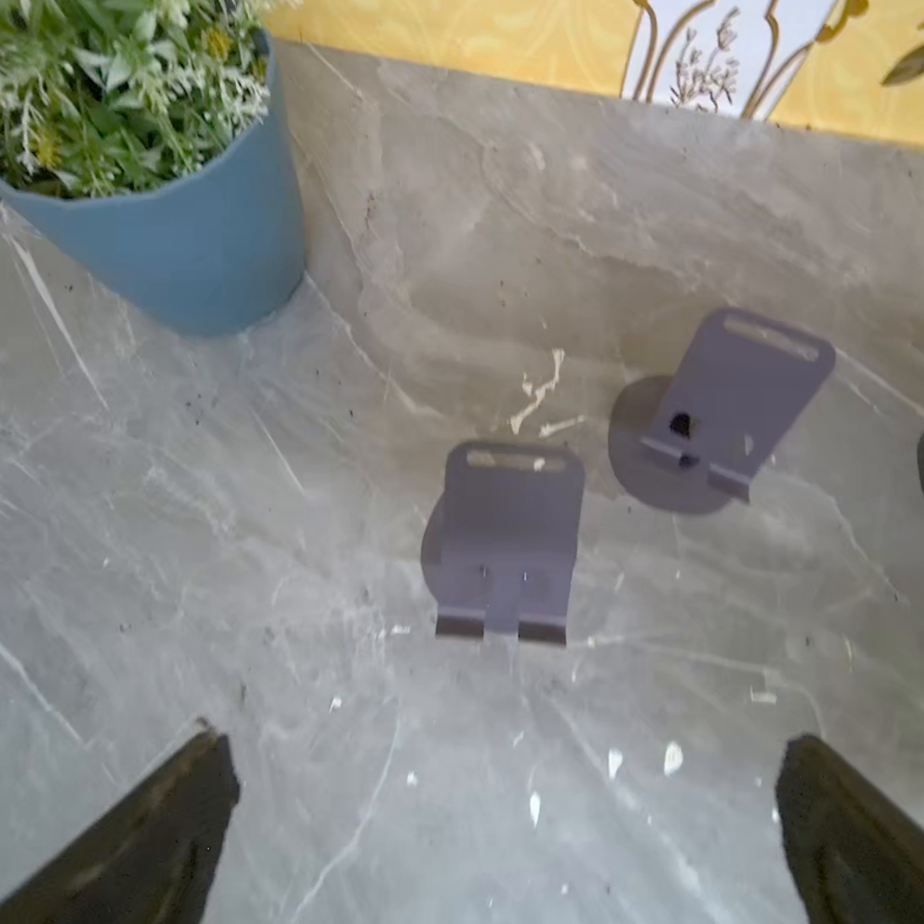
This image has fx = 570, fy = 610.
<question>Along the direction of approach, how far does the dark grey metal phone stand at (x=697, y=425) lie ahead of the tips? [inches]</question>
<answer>about 7.5 inches</answer>
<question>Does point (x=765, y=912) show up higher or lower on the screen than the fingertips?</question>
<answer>lower</answer>
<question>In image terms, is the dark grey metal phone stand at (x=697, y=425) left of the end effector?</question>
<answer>no</answer>
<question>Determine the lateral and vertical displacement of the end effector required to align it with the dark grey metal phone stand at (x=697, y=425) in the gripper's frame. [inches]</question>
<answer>right 3.9 inches, then down 1.1 inches</answer>
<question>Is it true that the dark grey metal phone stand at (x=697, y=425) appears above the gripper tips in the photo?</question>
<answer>yes</answer>
